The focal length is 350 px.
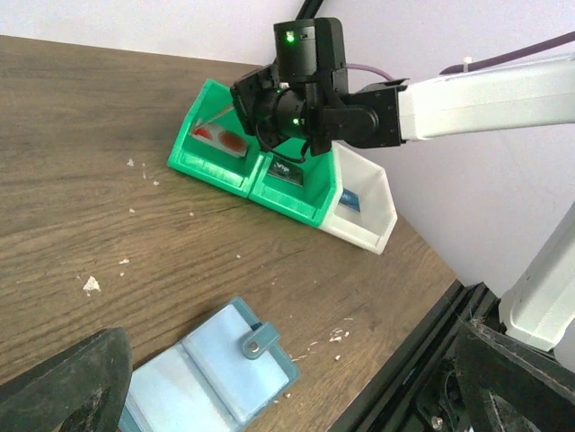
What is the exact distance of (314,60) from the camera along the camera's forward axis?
0.360 m

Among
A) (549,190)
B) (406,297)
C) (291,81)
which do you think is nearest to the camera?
(291,81)

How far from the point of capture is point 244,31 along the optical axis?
2.665 ft

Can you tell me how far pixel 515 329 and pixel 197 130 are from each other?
53.0 cm

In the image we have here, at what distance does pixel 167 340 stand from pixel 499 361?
0.338 metres

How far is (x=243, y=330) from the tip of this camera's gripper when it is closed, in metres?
0.275

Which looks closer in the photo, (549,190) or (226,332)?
(226,332)

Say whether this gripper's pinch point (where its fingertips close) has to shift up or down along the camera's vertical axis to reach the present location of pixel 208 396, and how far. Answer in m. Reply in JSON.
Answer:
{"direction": "down", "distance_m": 0.129}

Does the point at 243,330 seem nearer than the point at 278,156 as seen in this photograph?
Yes

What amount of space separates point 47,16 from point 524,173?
860 mm

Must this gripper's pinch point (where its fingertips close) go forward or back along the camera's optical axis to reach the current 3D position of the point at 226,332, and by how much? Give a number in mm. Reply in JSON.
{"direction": "forward", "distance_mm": 257}

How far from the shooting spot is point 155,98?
23.90 inches

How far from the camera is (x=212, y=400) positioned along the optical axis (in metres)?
0.323

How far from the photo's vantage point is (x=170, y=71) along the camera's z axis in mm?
688

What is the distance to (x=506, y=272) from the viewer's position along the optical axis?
2.351ft

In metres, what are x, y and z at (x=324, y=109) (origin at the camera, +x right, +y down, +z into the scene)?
(0.034, -0.112, 0.360)

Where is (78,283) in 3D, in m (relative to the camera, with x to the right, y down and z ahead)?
(-0.210, 0.064, 0.345)

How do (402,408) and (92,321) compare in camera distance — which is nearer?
(92,321)

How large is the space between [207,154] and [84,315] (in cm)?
31.7

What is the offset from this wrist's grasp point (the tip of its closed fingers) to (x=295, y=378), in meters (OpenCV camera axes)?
(0.003, 0.124, 0.254)

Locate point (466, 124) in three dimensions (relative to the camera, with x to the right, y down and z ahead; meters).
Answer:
(0.163, -0.088, 0.324)

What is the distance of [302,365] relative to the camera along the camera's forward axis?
1.348ft

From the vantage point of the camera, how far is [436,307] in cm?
61.6

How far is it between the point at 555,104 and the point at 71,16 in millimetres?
681

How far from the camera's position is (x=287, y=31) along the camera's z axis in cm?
35.2

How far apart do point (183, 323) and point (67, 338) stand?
10.5cm

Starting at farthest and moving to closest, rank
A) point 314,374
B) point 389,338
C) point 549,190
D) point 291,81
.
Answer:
point 549,190 → point 389,338 → point 314,374 → point 291,81
